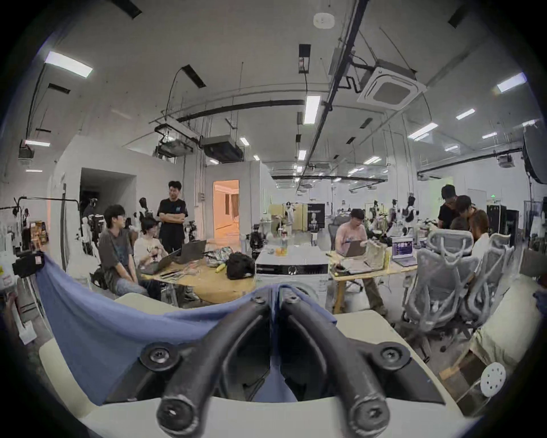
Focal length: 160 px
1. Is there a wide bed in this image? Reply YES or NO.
NO
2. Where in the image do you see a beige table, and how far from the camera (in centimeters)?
(385, 334), 62 centimetres
